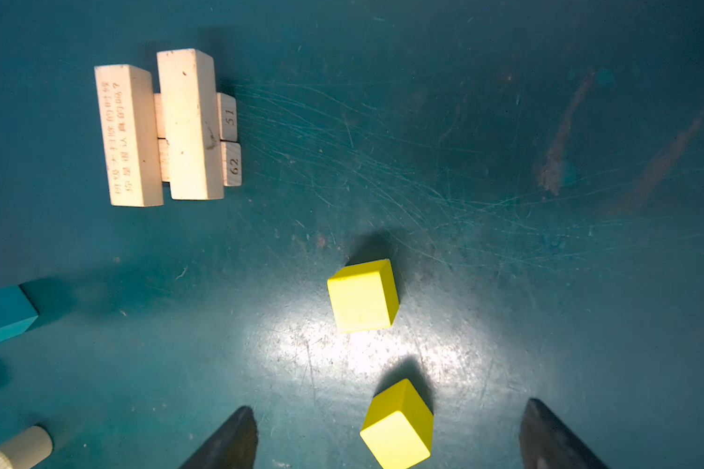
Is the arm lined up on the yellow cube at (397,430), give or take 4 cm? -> No.
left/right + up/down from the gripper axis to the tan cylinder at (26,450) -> Left 30.2 cm; down 18.5 cm.
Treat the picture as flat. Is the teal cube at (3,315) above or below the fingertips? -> Above.
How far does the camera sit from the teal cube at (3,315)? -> 24.8 cm.
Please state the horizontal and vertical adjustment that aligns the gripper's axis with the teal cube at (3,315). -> Left 29.2 cm; down 7.3 cm.
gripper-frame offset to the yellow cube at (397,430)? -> Right 1.2 cm; down 7.9 cm; forward 5.1 cm.
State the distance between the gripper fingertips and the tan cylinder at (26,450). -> 37.1 cm.
